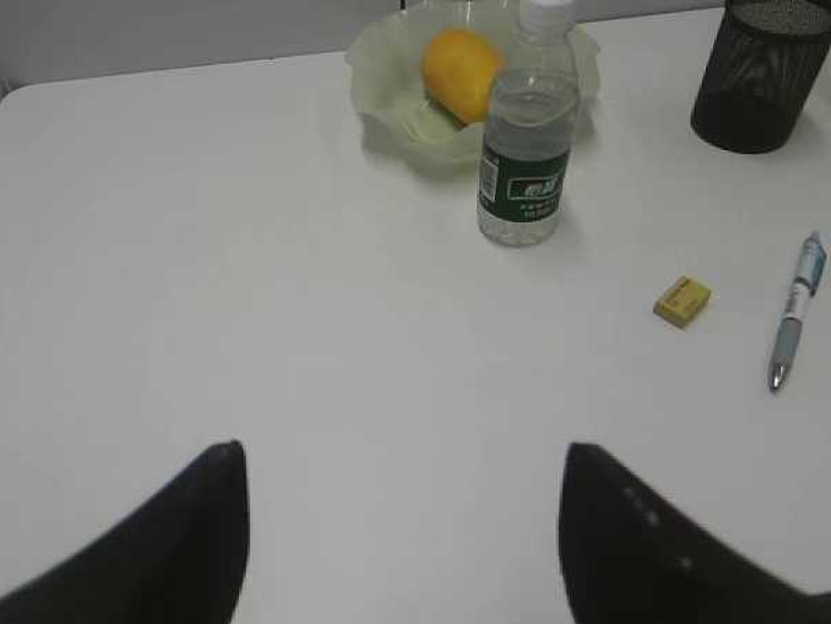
In the photo, do the fingertips sit to the right or to the left of the bottle? Answer: Left.
Which is it in the photo: is the bottle up or down from the yellow eraser? Answer: Up.
So in this frame, is the gripper off to the left or the right of the yellow eraser? Answer: Left.
